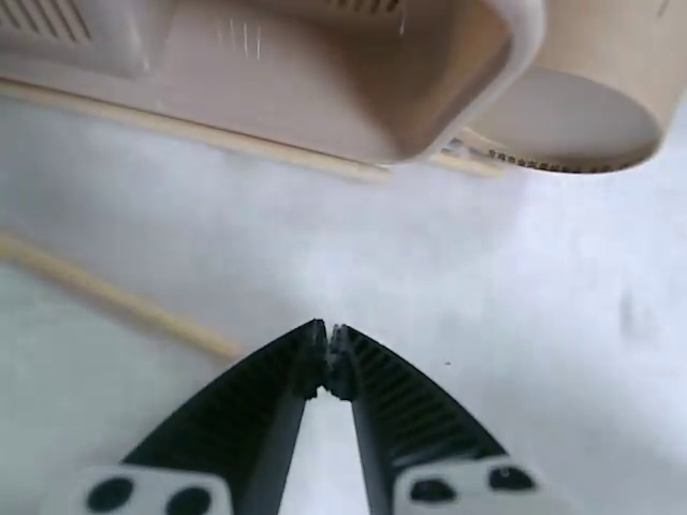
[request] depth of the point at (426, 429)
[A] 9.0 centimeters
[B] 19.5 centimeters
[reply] A
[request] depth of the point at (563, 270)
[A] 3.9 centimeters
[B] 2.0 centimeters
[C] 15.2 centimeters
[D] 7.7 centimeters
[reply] C
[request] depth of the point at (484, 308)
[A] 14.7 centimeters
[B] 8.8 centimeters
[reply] A
